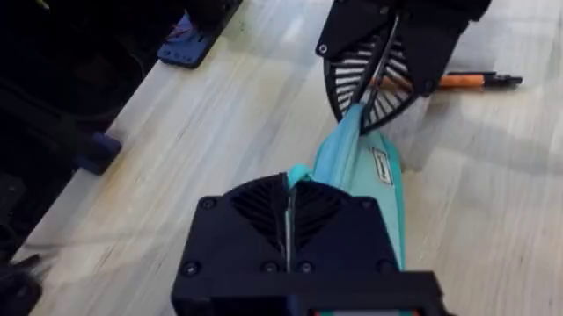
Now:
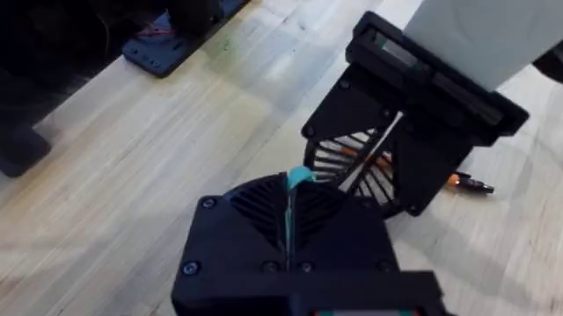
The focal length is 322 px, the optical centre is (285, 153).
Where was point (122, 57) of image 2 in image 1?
[159, 61]
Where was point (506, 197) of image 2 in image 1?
[537, 82]
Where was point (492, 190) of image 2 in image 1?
[520, 79]
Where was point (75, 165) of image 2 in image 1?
[143, 154]
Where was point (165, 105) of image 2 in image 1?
[203, 89]
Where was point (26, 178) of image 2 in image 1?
[110, 172]
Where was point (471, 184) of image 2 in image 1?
[498, 79]
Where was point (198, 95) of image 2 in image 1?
[228, 73]
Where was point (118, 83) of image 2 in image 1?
[161, 82]
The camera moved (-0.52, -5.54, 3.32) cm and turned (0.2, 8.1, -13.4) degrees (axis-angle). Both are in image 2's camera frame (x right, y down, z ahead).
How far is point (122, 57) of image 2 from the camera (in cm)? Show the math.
Match in image 1: (159, 61)
Lens distortion: small
With the camera's turn undone = (159, 61) rotated by (-0.2, -8.1, 13.4) degrees = (131, 23)
Shift in y = 23 − 57 = -34 px
Pixels from centre = 23 − 153 = -130 px
Depth = (focal length × move down − pixels from centre × move ahead) / shift = (322 × (-5.54) − (-130) × 3.32) / (-34) = (-1783.88 − (-431.6)) / (-34) = -1352.28 / (-34) = 39.8 cm
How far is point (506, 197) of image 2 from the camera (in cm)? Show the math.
Match in image 1: (537, 82)
Lens distortion: small
With the camera's turn undone = (537, 82) rotated by (-0.2, -8.1, 13.4) degrees = (479, 139)
Shift in y = 139 − 197 = -58 px
Pixels from centre = 139 − 153 = -14 px
Depth = (focal length × move down − pixels from centre × move ahead) / shift = (322 × (-5.54) − (-14) × 3.32) / (-58) = (-1783.88 − (-46.48)) / (-58) = -1737.4 / (-58) = 30.0 cm
